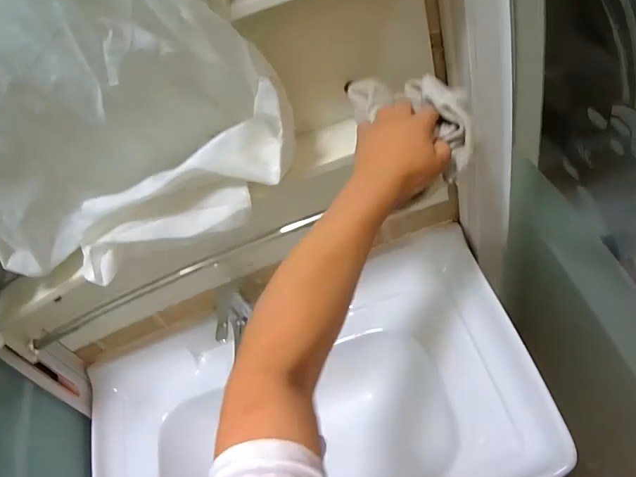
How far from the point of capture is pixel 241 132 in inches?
18.94

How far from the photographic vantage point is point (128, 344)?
2.505ft

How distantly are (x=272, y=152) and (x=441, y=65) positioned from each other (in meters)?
0.260

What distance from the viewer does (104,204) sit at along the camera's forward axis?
484 millimetres

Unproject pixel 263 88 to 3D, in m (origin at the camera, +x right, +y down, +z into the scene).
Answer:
(-0.058, -0.153, 0.418)

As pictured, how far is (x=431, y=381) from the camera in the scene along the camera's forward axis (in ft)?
2.157

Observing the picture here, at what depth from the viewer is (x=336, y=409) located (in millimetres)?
760

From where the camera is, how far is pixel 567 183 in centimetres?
45.9

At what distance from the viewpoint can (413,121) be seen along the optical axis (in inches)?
17.13

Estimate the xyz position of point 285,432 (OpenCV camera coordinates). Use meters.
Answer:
(-0.026, 0.134, 0.280)

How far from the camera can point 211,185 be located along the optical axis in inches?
19.36

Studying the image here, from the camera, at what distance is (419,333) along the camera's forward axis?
71.5cm

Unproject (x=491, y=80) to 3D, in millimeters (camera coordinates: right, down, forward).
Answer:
(217, -215, 507)

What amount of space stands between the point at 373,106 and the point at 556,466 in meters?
0.530
